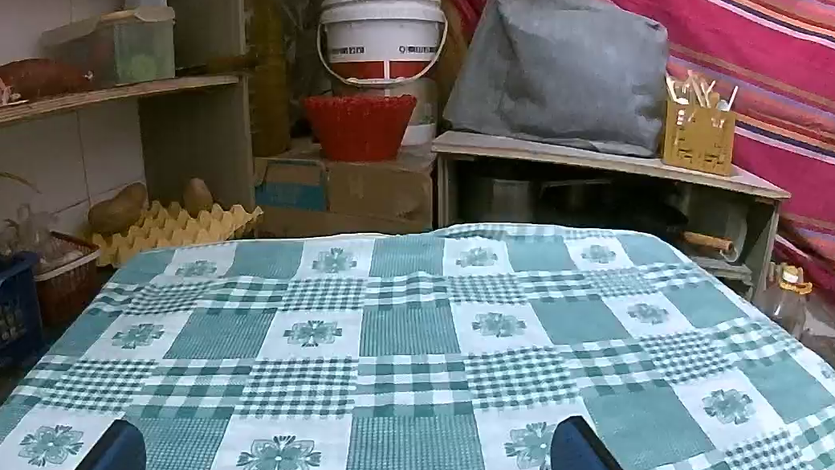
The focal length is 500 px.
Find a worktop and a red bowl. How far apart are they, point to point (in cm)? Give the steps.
Worktop: pixel (346, 337), depth ~ 40.5 cm
Red bowl: pixel (360, 124), depth ~ 91.0 cm
Difference across the image ~ 34.9 cm
Depth difference = 91.0 - 40.5 = 50.5 cm
Distance = sqrt(difference across the image**2 + depth difference**2) = sqrt(34.9**2 + 50.5**2) = 61.4 cm
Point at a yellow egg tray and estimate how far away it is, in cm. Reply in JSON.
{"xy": [177, 229], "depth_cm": 82.5}
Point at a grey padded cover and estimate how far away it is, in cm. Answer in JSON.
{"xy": [563, 72], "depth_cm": 86.5}
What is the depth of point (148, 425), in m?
0.30
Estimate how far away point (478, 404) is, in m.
0.32
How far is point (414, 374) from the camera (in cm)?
35.4
